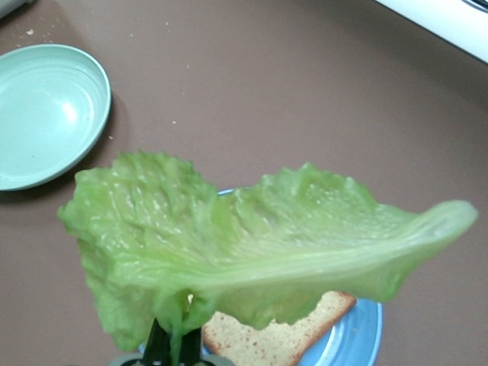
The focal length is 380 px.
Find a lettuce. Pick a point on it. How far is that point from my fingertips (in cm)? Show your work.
Where the fingertips would meet: pixel (179, 342), depth ~ 16.4 cm
Lettuce: pixel (177, 251), depth ~ 13.8 cm
Ahead = object depth - fingertip depth = 13.8 - 16.4 = -2.6 cm
Right of the fingertips ~ 0.1 cm
Down from the fingertips ~ -4.3 cm
Total distance = sqrt(ahead**2 + right**2 + down**2) = sqrt((-2.6)**2 + 0.1**2 + (-4.3)**2) = 5.0 cm
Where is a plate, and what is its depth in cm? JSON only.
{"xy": [28, 116], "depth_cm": 44.3}
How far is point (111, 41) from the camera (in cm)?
49.4
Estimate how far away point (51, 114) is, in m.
0.44
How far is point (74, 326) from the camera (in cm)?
34.3
